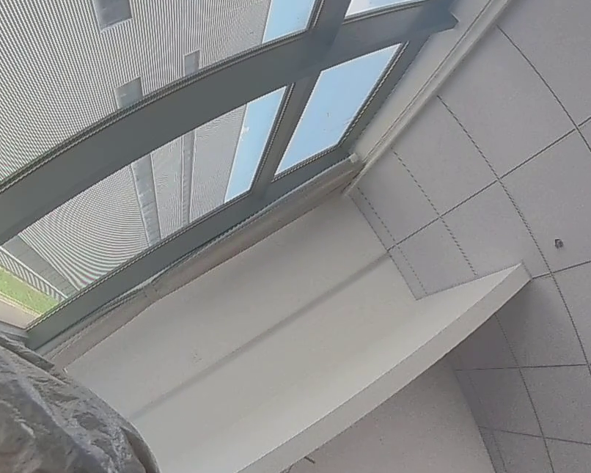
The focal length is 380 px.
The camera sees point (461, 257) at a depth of 110.5 in.
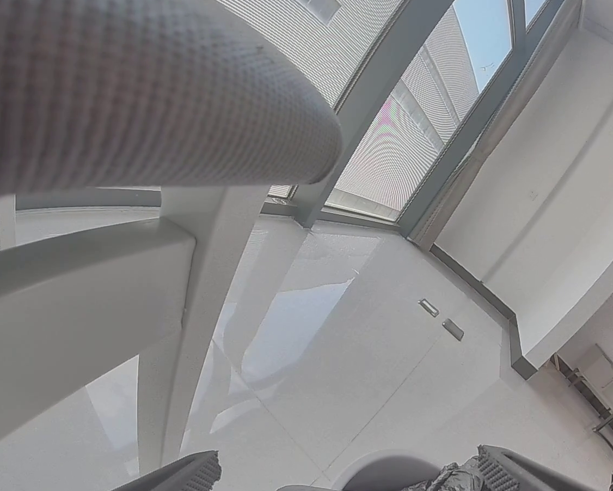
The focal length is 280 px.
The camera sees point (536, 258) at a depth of 82.6 in.
